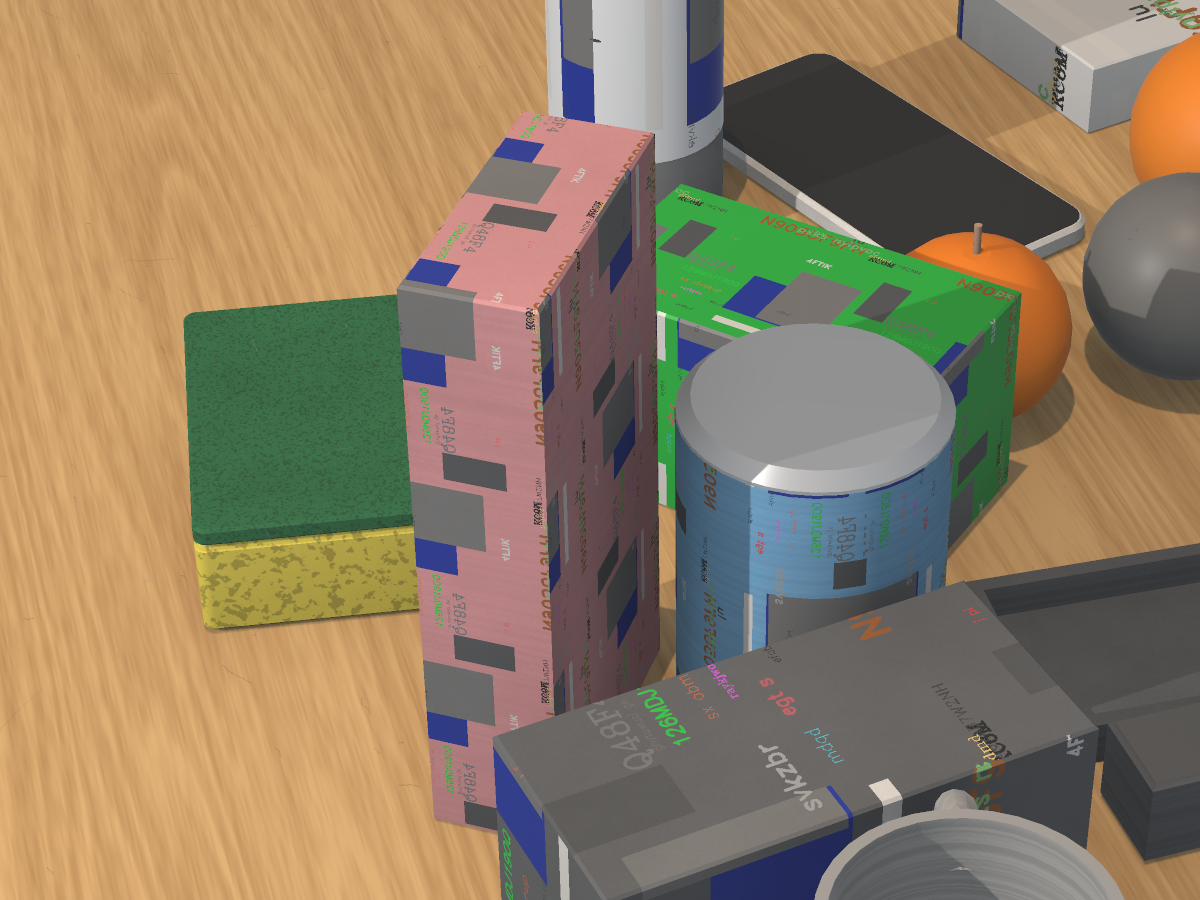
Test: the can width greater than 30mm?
Yes.

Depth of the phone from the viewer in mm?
The phone sits about 1092mm away.

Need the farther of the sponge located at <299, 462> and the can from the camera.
Looks like the sponge.

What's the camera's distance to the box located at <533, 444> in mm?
The box located at <533, 444> sits about 749mm away.

